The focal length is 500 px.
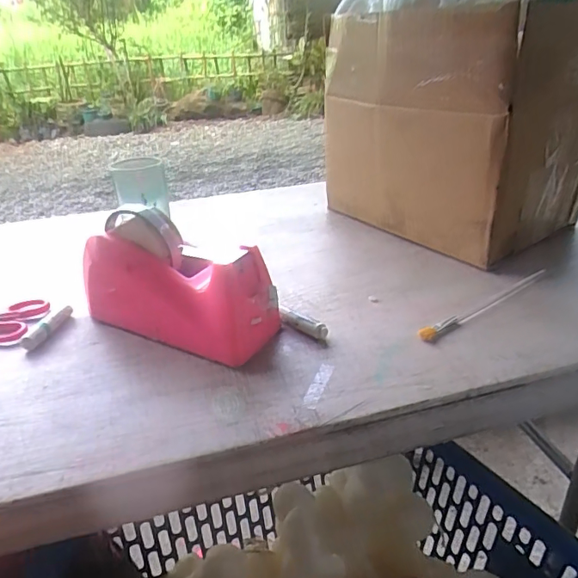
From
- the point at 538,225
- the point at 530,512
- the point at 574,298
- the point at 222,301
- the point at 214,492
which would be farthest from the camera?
the point at 538,225

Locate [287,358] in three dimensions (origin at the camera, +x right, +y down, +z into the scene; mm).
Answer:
(-1, 61, 438)

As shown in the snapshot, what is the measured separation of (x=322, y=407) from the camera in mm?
386

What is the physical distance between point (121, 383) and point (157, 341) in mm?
59

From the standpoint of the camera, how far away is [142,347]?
458 mm

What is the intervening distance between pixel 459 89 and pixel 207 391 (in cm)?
39.8

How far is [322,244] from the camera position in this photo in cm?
66.0

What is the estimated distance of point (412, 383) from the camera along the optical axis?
403 mm

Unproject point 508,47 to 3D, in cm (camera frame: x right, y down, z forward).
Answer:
(21.0, -23.1, 47.5)

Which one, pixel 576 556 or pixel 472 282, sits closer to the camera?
pixel 576 556

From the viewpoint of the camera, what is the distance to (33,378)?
1.408 feet

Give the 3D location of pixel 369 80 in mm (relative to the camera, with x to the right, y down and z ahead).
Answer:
(104, -269, 639)

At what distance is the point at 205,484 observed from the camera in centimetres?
35.6

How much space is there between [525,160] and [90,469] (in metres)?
0.508

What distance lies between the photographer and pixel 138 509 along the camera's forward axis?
13.72 inches

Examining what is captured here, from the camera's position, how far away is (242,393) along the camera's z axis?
0.403 meters

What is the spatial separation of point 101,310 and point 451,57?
17.66 inches

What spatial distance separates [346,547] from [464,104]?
0.482 m

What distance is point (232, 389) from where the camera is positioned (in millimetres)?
409

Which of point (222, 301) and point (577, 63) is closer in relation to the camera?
point (222, 301)

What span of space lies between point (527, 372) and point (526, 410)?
0.108ft

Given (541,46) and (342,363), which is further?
(541,46)

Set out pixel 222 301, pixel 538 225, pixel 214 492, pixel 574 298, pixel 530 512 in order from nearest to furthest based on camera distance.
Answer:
pixel 214 492, pixel 222 301, pixel 530 512, pixel 574 298, pixel 538 225
